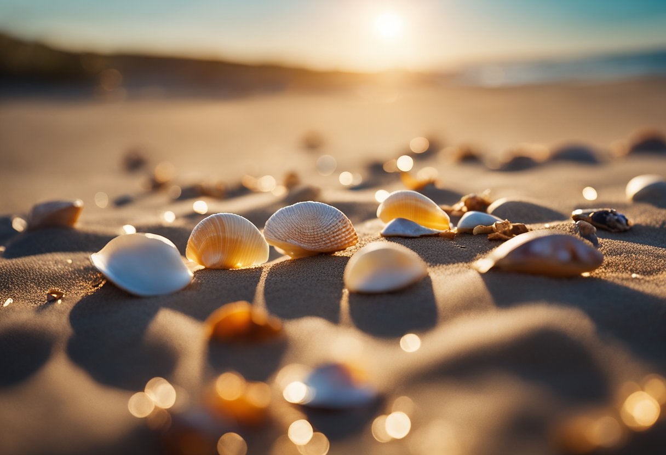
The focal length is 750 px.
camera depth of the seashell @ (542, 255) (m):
0.284
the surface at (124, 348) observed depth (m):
0.266
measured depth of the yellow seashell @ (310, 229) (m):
0.329
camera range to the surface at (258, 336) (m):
0.265
